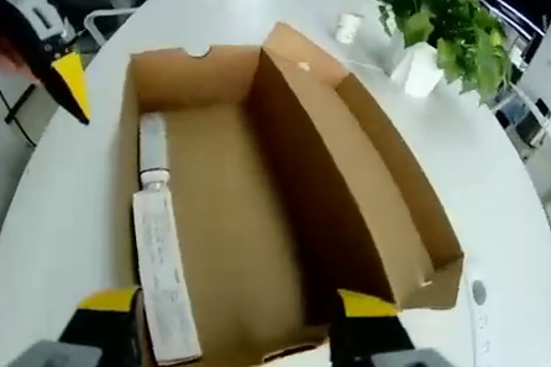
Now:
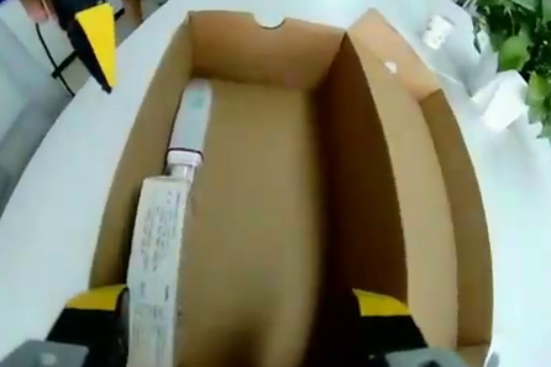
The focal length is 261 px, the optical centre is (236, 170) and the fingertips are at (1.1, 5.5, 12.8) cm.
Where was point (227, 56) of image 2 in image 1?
[169, 87]
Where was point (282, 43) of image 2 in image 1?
[212, 68]
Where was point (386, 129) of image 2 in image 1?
[313, 118]
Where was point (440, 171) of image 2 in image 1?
[371, 142]
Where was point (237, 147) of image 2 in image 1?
[194, 161]
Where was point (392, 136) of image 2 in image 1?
[319, 123]
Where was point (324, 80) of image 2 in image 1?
[251, 91]
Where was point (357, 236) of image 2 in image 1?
[312, 204]
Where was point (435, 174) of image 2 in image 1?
[367, 146]
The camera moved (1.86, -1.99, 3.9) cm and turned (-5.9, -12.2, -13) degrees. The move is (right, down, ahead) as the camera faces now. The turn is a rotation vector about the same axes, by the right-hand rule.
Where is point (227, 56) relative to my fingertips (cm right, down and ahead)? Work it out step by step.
In image 1: (169, 87)
Lens distortion: too large to triangulate
Depth ≈ 24.9 cm
Right of the camera ≈ -0.9 cm
Down from the camera ≈ -11.8 cm
From the fingertips = (right, down, depth) - fingertips = (-0.9, -11.8, 24.9) - (1.1, 5.5, 12.8) = (-2.0, -17.3, 12.1) cm
Between the fingers? no
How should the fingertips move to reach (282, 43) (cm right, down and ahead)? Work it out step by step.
In image 1: (212, 68)
Lens distortion: too large to triangulate
Depth ≈ 23.1 cm
Right of the camera ≈ 4.5 cm
Down from the camera ≈ -12.5 cm
From the fingertips = (right, down, depth) - fingertips = (4.5, -12.5, 23.1) - (1.1, 5.5, 12.8) = (3.4, -18.0, 10.3) cm
Between the fingers? no
